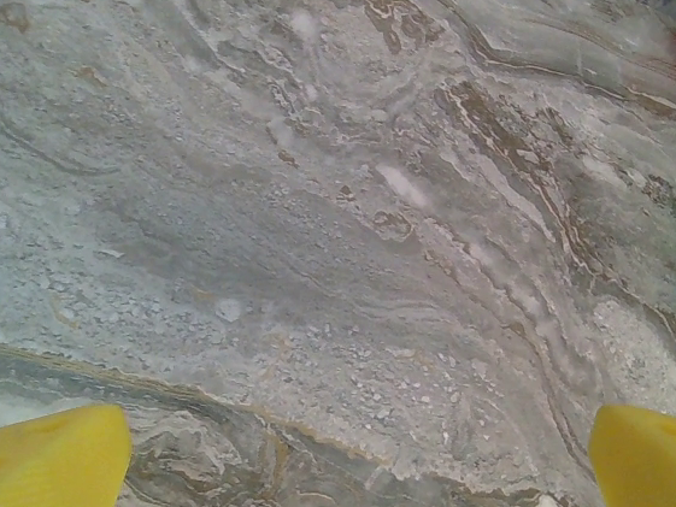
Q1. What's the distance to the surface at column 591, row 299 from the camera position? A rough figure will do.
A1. It's about 27 cm away.

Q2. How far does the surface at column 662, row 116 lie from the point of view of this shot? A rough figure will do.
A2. About 36 cm from the camera.

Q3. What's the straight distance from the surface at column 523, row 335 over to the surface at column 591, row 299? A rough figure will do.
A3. Just about 6 cm.

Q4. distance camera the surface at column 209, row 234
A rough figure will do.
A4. 21 cm from the camera.

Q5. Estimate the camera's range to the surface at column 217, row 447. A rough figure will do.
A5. The surface at column 217, row 447 sits about 19 cm away.

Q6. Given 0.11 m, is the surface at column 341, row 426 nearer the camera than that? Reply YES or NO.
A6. NO.

